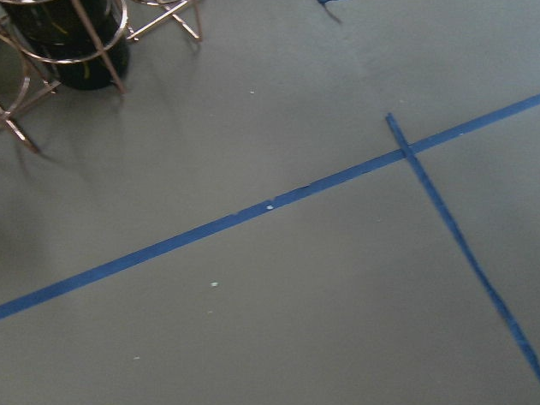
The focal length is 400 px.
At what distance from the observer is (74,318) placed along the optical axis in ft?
0.981

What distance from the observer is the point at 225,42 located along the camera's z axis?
38.1 cm

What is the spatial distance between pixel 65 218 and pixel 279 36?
255 millimetres

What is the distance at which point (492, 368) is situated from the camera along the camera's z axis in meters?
0.306

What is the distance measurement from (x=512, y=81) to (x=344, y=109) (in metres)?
0.173

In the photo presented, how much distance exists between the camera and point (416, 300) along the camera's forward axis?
1.046ft

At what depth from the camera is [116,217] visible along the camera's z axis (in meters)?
0.324

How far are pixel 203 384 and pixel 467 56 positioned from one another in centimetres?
38.5

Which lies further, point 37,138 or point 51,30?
point 37,138

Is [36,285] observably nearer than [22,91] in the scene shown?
Yes

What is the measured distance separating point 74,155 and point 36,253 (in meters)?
0.085

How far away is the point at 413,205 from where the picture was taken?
1.126ft

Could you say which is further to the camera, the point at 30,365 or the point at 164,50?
the point at 164,50

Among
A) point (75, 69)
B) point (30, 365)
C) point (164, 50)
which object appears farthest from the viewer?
point (164, 50)

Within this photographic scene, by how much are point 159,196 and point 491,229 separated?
0.930 feet

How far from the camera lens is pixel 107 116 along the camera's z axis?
350 millimetres

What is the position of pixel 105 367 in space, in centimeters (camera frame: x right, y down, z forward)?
(-12.0, 12.1, 29.0)

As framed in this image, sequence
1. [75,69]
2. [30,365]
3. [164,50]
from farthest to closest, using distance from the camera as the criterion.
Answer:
[164,50] → [75,69] → [30,365]

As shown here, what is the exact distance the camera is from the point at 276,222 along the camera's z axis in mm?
331

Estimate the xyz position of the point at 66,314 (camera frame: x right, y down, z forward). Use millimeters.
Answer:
(-154, 85, 299)

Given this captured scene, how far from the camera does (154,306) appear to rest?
305mm

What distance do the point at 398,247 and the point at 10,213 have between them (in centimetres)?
31.7

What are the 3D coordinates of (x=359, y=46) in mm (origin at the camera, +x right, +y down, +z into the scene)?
(87, -152, 389)
